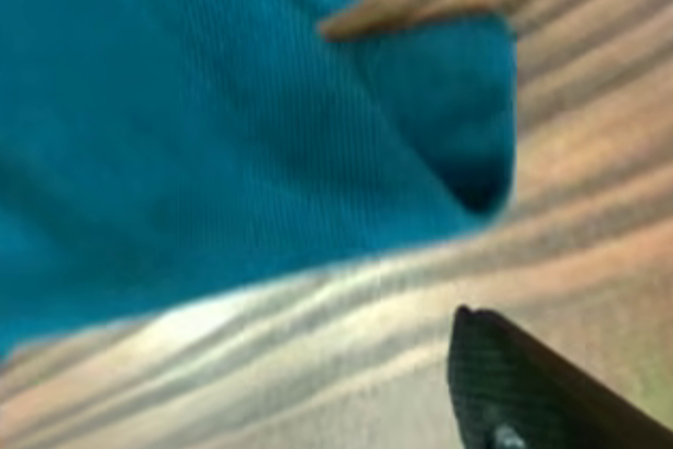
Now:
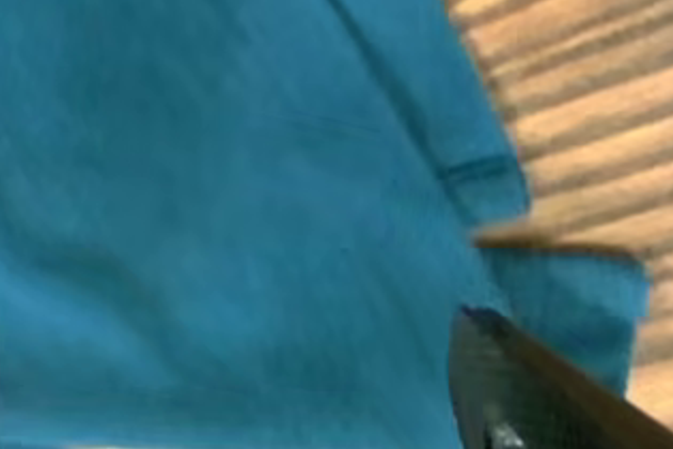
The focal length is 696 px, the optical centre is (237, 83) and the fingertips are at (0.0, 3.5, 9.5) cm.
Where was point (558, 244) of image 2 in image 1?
[415, 19]
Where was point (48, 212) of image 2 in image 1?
out of view
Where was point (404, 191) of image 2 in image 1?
out of view
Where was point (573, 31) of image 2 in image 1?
out of view
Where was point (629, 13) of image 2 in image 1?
out of view
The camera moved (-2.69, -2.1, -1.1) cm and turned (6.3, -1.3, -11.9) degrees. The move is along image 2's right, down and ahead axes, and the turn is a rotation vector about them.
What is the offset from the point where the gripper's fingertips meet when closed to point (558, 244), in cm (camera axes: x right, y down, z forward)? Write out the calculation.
Match in image 1: (415, 19)
Lens distortion: small
With the camera's turn undone = (415, 19) rotated by (-6.3, 1.3, 11.9) degrees = (433, 135)
Parallax in x = 433 - 558 = -125 px
Pixels from centre = 433 - 237 = 196 px
Depth = (focal length · move right - pixels from centre · move ahead) / parallax = (696 · (-2.69) - 196 · (-1.1)) / (-125) = (-1872.24 - (-215.6)) / (-125) = -1656.64 / (-125) = 13.3 cm
Right of the camera = (x - centre x) · depth / focal length = (558 - 237) · 13.3 / 696 = 6.1 cm
Down from the camera = (y - centre y) · depth / focal length = (244 - 83) · 13.3 / 696 = 3.1 cm
Offset = (right, down, depth) - fingertips = (6.1, 3.1, 13.3) - (0.0, 3.5, 9.5) = (6.1, -0.4, 3.8) cm
Would the fingertips close on that exact spot? no
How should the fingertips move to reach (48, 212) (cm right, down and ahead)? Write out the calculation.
Match in image 1: out of view, so can't triangulate
Estimated depth ≈ 16.2 cm
Right of the camera = (x - centre x) · depth / focal length = (48 - 237) · 16.2 / 696 = -4.4 cm
Down from the camera = (y - centre y) · depth / focal length = (212 - 83) · 16.2 / 696 = 3.0 cm
Offset = (right, down, depth) - fingertips = (-4.4, 3.0, 16.2) - (0.0, 3.5, 9.5) = (-4.4, -0.5, 6.7) cm
Would the fingertips close on that exact spot? no
